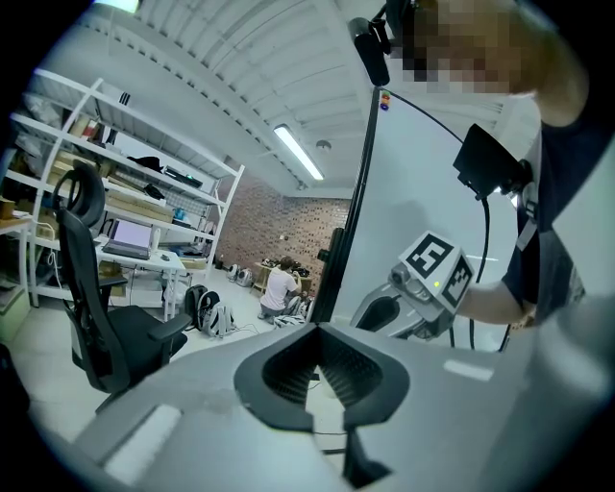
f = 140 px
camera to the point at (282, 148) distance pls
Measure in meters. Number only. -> 2.15
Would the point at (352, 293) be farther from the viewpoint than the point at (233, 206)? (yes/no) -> no
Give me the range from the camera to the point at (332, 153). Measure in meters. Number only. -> 2.11
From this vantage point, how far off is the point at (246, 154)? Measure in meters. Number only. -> 2.17
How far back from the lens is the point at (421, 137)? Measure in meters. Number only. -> 0.31
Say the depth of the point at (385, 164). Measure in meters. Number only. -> 0.30
